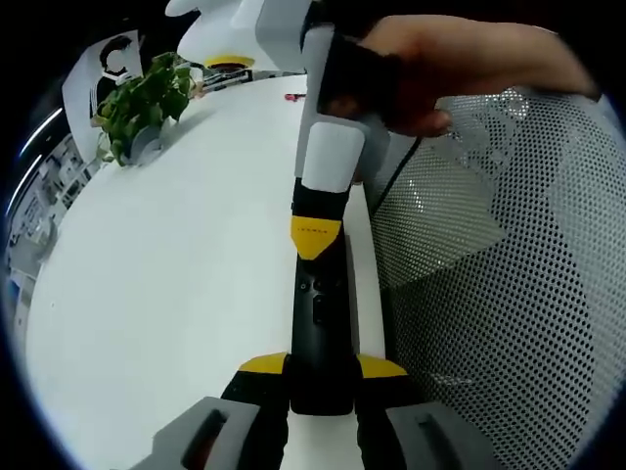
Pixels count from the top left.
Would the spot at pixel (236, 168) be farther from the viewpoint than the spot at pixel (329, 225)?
Yes
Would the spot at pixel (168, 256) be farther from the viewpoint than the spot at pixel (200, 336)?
Yes
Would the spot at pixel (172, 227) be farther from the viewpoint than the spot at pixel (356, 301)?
Yes
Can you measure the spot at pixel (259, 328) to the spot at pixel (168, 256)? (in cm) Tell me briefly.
The distance from the spot at pixel (259, 328) to the spot at pixel (168, 256) is 13.4 centimeters.
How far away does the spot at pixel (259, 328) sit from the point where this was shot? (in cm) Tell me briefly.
Relative to the camera, the spot at pixel (259, 328) sits at a depth of 13.7 centimeters.
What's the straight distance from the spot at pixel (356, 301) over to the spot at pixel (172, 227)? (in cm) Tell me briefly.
Straight-line distance, the spot at pixel (356, 301) to the spot at pixel (172, 227): 22.0 centimeters.
